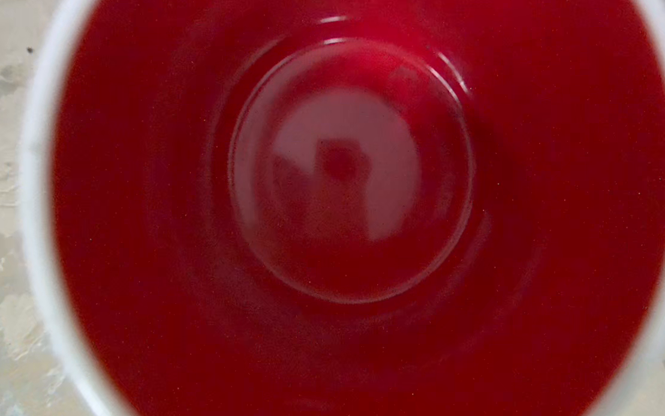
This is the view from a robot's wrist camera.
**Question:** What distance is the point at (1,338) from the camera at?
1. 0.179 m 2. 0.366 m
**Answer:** 1. 0.179 m

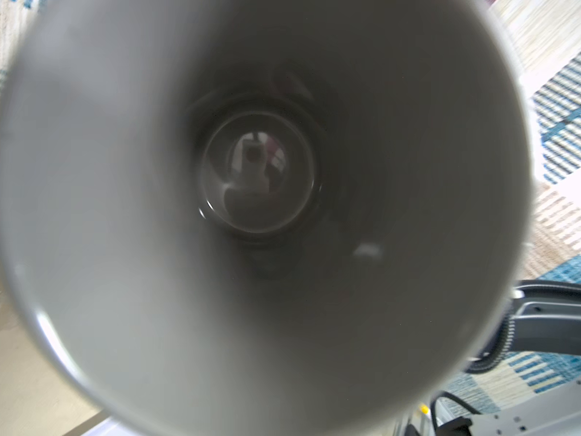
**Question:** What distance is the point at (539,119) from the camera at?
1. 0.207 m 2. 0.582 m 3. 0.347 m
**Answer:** 2. 0.582 m

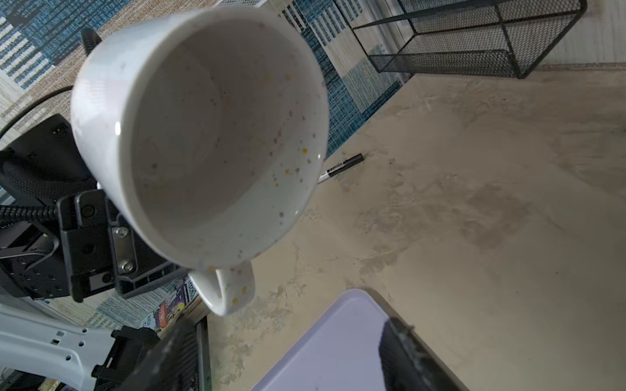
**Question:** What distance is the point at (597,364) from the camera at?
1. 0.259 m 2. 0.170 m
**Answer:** 1. 0.259 m

